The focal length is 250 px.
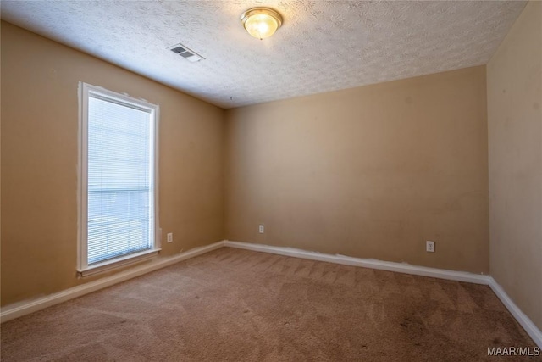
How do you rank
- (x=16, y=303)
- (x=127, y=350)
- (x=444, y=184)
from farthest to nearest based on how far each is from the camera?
(x=444, y=184) → (x=16, y=303) → (x=127, y=350)

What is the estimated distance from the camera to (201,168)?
13.2 ft

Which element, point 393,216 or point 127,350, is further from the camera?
point 393,216

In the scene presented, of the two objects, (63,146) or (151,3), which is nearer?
(151,3)

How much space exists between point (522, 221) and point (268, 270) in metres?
2.55

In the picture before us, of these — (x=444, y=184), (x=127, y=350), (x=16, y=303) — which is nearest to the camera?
(x=127, y=350)

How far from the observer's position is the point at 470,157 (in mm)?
2828

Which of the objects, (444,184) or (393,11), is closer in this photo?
(393,11)

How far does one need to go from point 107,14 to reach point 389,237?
372 centimetres

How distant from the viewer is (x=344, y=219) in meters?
3.52

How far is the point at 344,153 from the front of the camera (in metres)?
3.53

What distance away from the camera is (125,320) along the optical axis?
6.82ft

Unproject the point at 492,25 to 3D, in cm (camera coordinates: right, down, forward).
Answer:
(184, -130, 206)

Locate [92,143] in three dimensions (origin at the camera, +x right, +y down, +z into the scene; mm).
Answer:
(-1878, -393, 2615)

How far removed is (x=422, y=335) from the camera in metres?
1.87

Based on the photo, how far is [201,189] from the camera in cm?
401

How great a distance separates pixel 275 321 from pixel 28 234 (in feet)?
7.45

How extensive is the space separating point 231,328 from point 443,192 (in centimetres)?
277

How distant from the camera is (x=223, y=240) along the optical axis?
176 inches

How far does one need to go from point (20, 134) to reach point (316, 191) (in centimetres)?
329

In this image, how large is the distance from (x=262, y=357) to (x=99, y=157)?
2516mm

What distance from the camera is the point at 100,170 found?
2.69m

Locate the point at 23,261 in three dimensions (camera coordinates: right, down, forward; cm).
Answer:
(-213, 69, 214)
